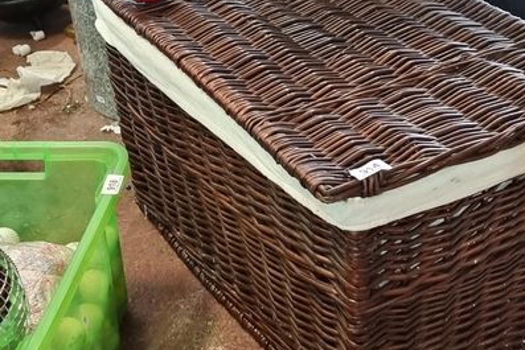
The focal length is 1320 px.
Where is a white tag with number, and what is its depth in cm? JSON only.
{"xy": [369, 169], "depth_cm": 150.2}
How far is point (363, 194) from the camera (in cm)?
148.6
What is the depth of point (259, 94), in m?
1.672
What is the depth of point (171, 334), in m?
1.957
